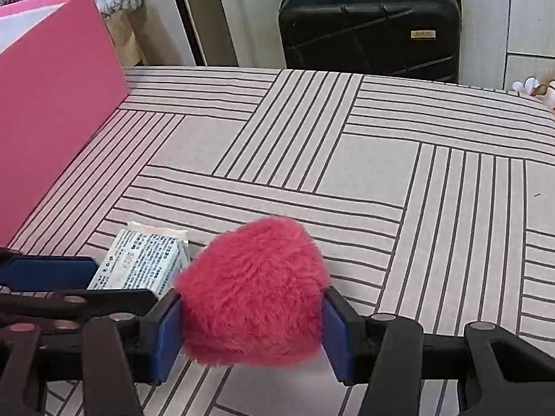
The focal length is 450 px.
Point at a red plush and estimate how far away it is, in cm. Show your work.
Pixel: (254, 299)
Opposite edges: (177, 291), (325, 291)
Span in pixels = 325 - 177 = 148 px
Actual span ~ 4.7 cm
Distance = focal length * actual span / span in pixels = 450 * 4.7 / 148 = 14.3 cm
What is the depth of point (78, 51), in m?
0.329
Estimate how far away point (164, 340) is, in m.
0.109
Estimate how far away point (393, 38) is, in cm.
76.7
